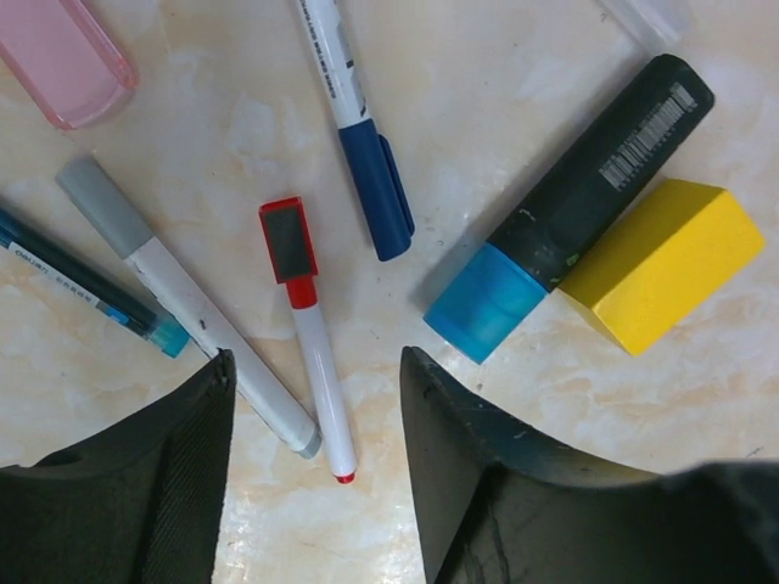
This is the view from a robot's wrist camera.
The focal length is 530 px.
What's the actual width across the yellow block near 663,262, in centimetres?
3.3 centimetres.

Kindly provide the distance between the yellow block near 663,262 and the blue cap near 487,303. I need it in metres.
0.051 metres.

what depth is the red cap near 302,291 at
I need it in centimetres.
16.4 centimetres.

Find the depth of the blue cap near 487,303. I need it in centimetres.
16.4 centimetres.

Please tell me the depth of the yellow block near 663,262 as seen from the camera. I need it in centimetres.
15.3 centimetres.

